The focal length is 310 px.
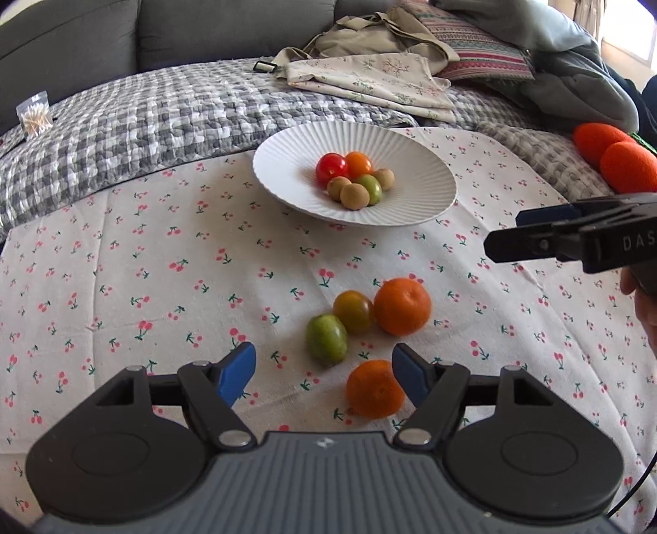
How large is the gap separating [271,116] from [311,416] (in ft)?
1.218

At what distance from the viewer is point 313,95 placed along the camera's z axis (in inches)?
16.19

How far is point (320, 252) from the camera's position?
0.263 m

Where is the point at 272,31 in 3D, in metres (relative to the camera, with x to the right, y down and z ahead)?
(-0.141, -0.654, 0.617)

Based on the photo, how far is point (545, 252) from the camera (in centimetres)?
12.3

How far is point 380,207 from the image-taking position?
0.294 m

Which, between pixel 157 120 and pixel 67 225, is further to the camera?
pixel 157 120

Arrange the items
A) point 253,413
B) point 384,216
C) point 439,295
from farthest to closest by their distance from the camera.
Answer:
point 384,216
point 439,295
point 253,413

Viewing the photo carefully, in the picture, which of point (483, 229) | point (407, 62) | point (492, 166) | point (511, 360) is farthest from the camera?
point (407, 62)

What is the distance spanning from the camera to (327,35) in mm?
623

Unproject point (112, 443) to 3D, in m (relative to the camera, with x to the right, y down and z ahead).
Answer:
(-0.048, 0.038, 0.049)

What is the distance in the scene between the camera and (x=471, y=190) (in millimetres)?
359

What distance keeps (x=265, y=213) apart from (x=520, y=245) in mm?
228

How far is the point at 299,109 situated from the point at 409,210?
24.1cm

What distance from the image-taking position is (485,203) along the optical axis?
13.50 inches

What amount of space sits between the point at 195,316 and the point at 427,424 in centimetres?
19.3

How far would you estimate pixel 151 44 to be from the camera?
54.0 centimetres

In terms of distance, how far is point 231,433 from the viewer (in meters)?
0.062

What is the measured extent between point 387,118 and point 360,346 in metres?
0.368

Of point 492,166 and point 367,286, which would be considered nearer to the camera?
point 367,286

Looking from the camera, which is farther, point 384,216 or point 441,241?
point 441,241

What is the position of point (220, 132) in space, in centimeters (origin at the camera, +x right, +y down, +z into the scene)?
(-13.5, -18.6, 34.9)

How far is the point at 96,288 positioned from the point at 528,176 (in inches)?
22.18
